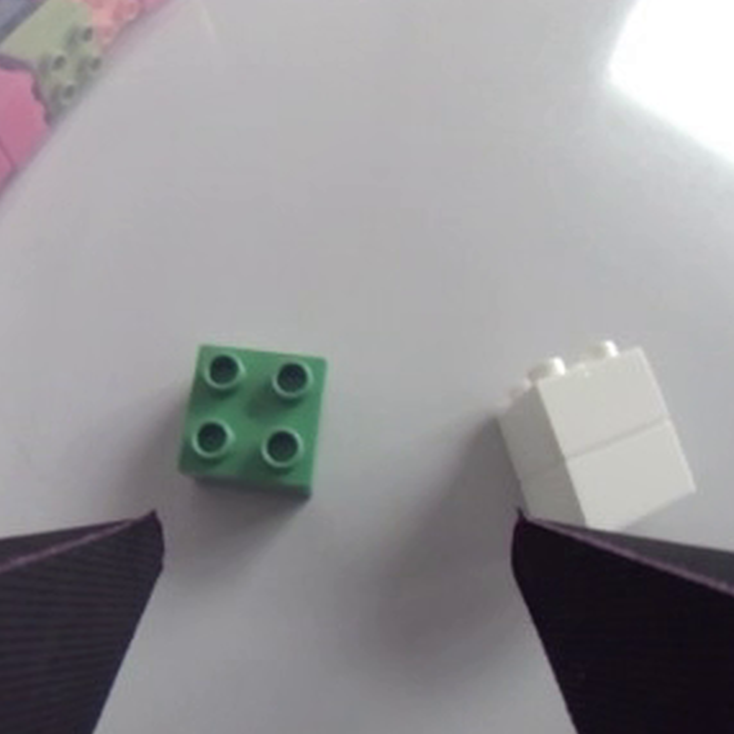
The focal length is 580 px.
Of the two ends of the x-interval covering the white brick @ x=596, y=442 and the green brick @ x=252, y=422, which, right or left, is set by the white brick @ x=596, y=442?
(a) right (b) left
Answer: (a)
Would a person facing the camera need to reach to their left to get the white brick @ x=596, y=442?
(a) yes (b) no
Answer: (a)
